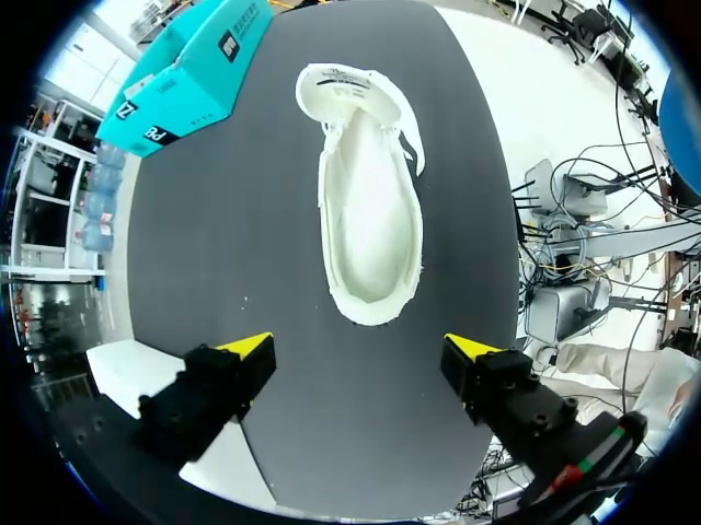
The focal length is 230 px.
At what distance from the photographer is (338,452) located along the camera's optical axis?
252mm

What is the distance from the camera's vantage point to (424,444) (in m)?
0.24

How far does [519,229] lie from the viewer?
0.81 m

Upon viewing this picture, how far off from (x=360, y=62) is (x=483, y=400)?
0.42 m

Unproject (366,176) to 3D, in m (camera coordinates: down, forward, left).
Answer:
(-0.070, 0.193, -0.009)

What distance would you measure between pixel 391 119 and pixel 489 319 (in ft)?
0.80

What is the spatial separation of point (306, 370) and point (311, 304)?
8.8 cm

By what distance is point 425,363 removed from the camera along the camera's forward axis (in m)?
0.25

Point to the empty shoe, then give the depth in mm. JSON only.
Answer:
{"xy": [367, 224], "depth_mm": 215}

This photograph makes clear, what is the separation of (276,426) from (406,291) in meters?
0.29

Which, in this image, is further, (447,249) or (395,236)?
(447,249)

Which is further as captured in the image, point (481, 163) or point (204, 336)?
point (204, 336)

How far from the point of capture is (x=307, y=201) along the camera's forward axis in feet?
0.88

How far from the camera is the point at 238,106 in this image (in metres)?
0.29

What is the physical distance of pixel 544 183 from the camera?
0.66 m

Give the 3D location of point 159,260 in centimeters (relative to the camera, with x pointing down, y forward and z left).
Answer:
(0.7, 29.6, 34.6)

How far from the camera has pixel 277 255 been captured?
0.885 ft

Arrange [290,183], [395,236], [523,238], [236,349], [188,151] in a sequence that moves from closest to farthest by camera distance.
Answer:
1. [236,349]
2. [395,236]
3. [290,183]
4. [188,151]
5. [523,238]
